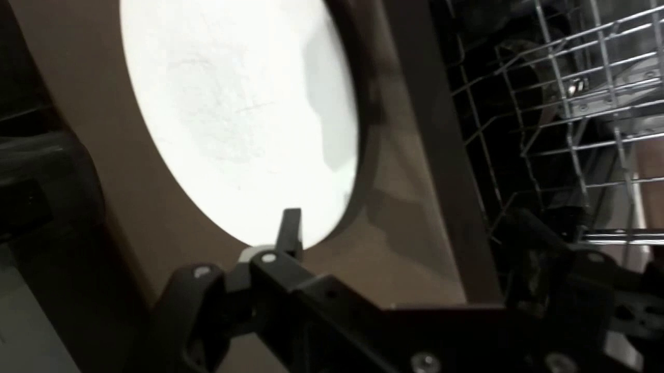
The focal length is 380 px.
In this photo, of the point at (x=272, y=38) and the point at (x=142, y=276), the more distant one is the point at (x=142, y=276).
Straight-line distance, the point at (x=589, y=223) to the point at (x=193, y=314): 46.3 centimetres.
Seen from the camera, the point at (x=401, y=248) lies at a depth of 20.4 centimetres.
The offset in depth of the point at (x=589, y=223) relative to the point at (x=402, y=250) is 22.2 centimetres.
